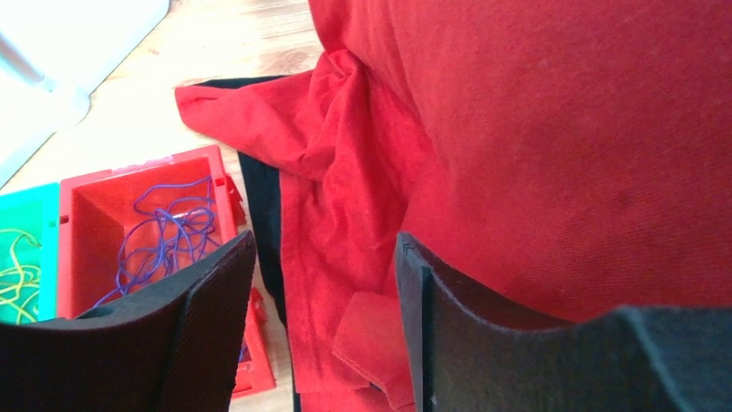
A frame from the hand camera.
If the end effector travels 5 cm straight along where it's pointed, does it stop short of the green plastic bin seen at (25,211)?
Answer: yes
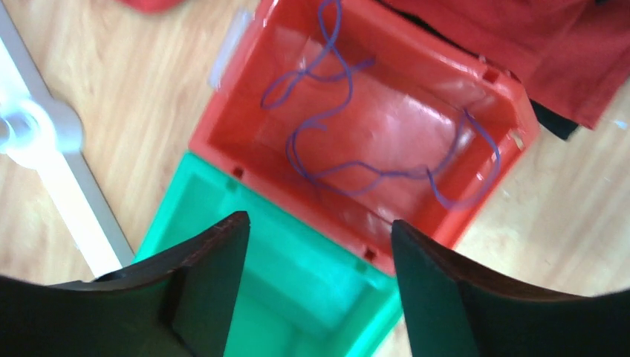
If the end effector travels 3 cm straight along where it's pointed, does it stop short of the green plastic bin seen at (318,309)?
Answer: no
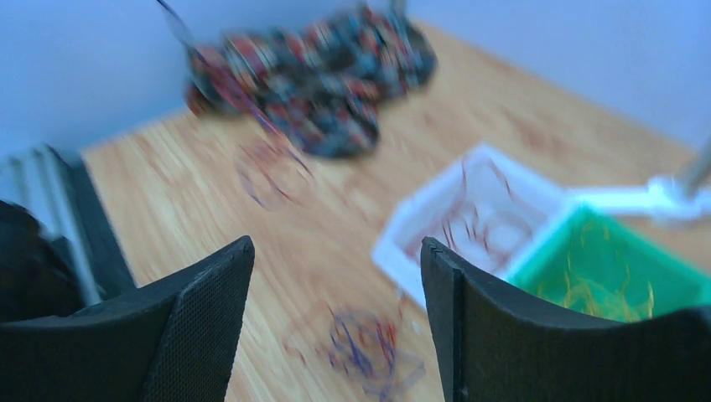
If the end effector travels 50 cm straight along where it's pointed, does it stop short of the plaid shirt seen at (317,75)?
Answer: no
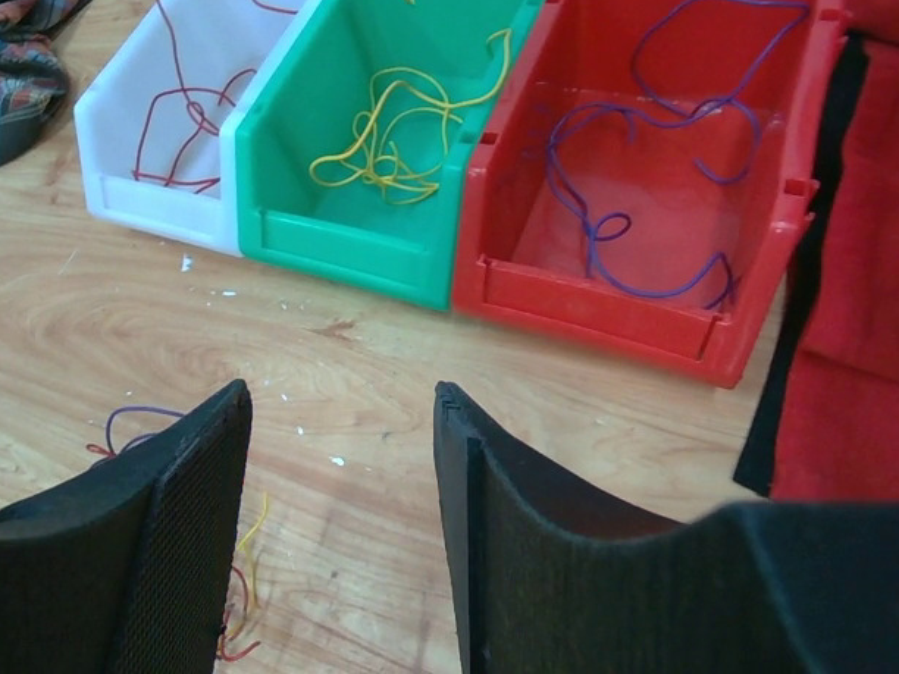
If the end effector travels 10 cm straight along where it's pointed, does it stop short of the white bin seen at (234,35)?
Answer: yes
